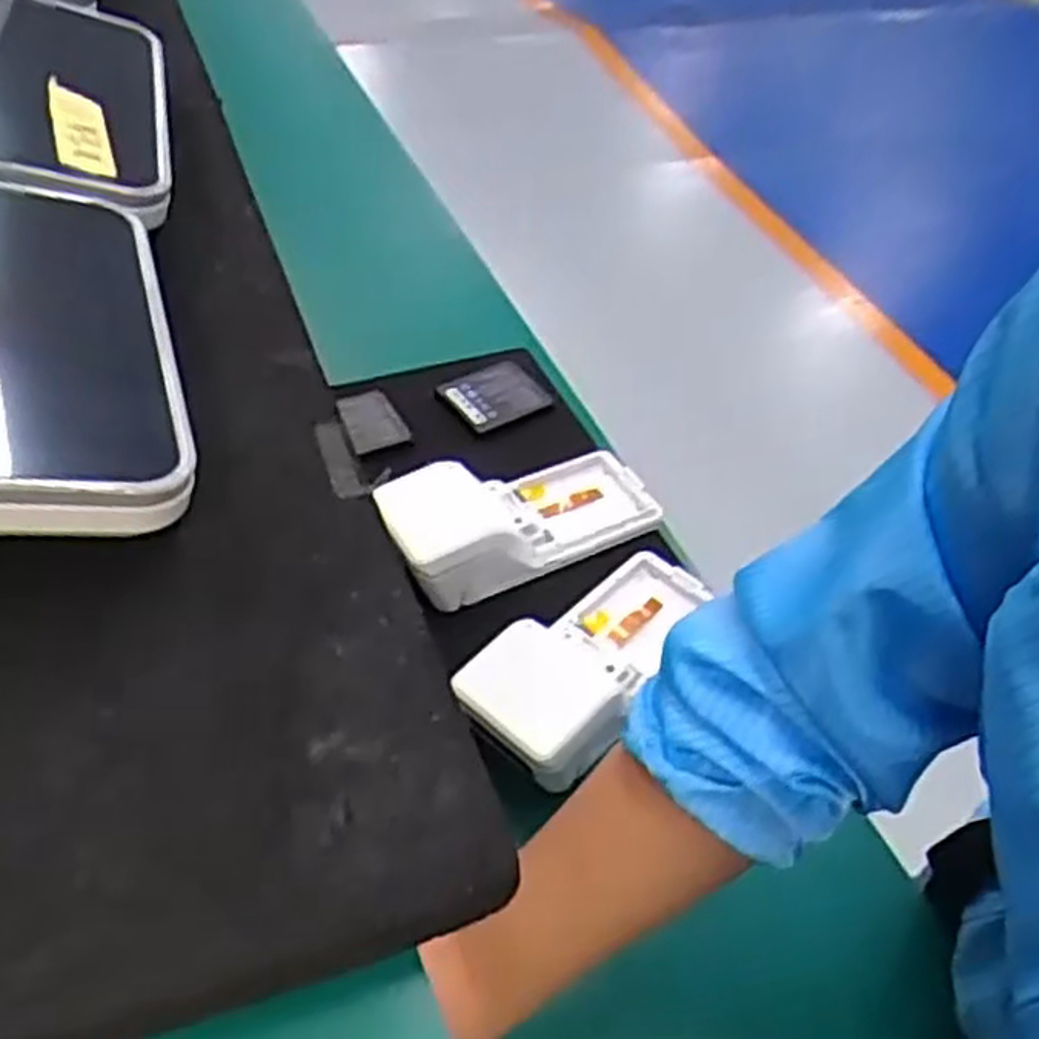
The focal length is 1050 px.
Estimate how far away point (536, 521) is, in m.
0.699
